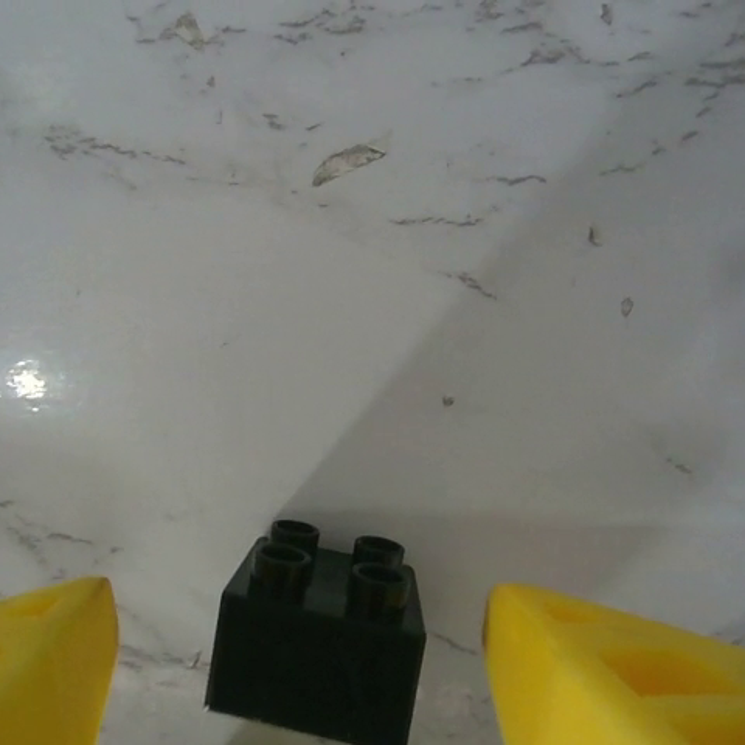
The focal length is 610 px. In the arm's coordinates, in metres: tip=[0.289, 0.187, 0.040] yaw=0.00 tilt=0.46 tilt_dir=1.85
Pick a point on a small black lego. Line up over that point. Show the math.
Small black lego: pixel (320, 635)
Where the gripper would land: (301, 613)
Gap right in the image ~ 0.003 m
Gap up in the image ~ -0.002 m
Image right, in the arm's axes = (cos(yaw), sin(yaw)) = (cos(0.00), sin(0.00)) = (1.000, 0.000)
Image up, in the arm's axes = (-sin(yaw), cos(yaw)) = (0.000, 1.000)
Move = gap right * image right + gap up * image up = 0.003 * (1.000, 0.000) + (-0.002) * (0.000, 1.000) = (0.003, -0.002) m
Target = tip + move = (0.289, 0.187) + (0.003, -0.002) = (0.292, 0.185) m
Length of the move = sqrt(0.003**2 + (-0.002)**2) = 0.004 m
Lined up before the move (within 0.02 m)? 0.004 < 0.02, so yes
